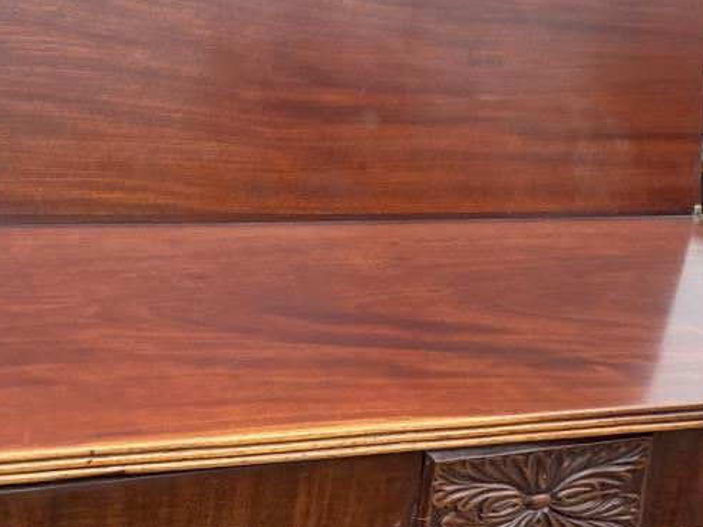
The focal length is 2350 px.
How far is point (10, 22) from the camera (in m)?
1.67
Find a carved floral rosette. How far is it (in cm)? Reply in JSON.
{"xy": [532, 501], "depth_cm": 145.8}
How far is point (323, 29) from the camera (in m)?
1.80
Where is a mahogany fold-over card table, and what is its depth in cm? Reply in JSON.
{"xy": [210, 239], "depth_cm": 172.6}
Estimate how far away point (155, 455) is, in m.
1.30
